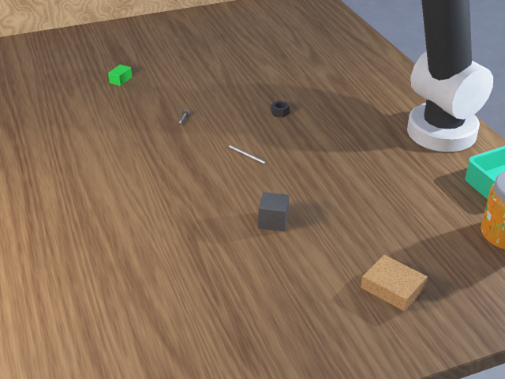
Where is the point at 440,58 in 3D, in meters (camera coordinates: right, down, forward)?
(0.314, -0.218, 1.206)

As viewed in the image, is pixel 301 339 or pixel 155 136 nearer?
pixel 301 339

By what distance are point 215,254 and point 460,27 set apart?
0.533 meters

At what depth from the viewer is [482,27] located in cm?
387.1

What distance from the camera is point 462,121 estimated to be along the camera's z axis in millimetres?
1302

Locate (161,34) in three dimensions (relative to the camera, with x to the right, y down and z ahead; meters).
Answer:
(-0.212, -0.361, 1.682)

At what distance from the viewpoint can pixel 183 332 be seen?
97.0 cm

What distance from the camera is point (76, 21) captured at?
171.6cm

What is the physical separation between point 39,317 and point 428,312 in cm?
53.5

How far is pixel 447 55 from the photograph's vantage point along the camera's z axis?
3.922ft

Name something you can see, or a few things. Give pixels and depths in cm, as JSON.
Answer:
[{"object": "box", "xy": [394, 282], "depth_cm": 101.1}]

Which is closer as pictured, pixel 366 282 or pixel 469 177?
pixel 366 282

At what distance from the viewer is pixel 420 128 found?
130.2 cm

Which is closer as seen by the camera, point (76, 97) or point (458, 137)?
point (458, 137)

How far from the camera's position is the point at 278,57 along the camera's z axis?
1.592m

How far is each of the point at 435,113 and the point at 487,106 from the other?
6.825 feet

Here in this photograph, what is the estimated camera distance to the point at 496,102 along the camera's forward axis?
128.35 inches

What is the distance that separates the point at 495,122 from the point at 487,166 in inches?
78.80
